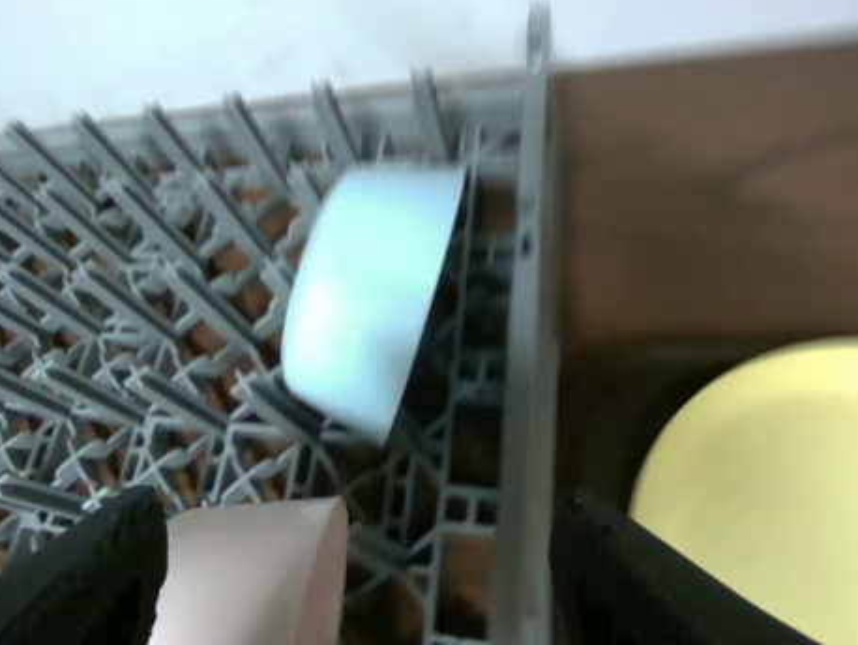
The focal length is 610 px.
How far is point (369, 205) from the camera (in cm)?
21.8
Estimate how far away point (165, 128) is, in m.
0.400
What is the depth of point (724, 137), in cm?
33.2
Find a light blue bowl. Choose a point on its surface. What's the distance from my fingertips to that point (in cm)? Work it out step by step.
Where the fingertips would meet: at (344, 523), depth ≈ 9.5 cm
Light blue bowl: at (375, 289), depth ≈ 20.9 cm
Ahead = object depth − fingertip depth = 20.9 − 9.5 = 11.4 cm
Right of the fingertips ≈ 0.9 cm
Down from the fingertips ≈ -4.0 cm
Straight-line distance = √(ahead² + right² + down²) = √(11.4² + 0.9² + (-4.0)²) = 12.1 cm
